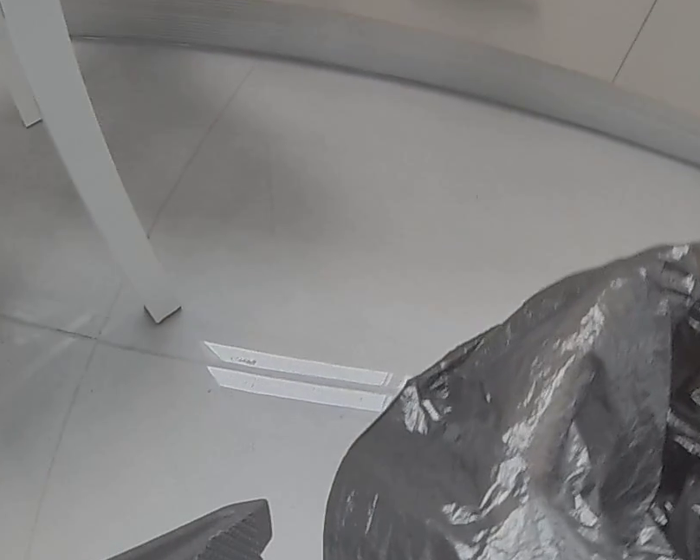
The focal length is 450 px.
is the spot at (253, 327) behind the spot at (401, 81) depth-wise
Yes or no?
no

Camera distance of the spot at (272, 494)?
around 12.2 in

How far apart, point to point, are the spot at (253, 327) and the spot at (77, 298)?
around 6.7 in

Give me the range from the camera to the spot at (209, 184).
around 19.0 in

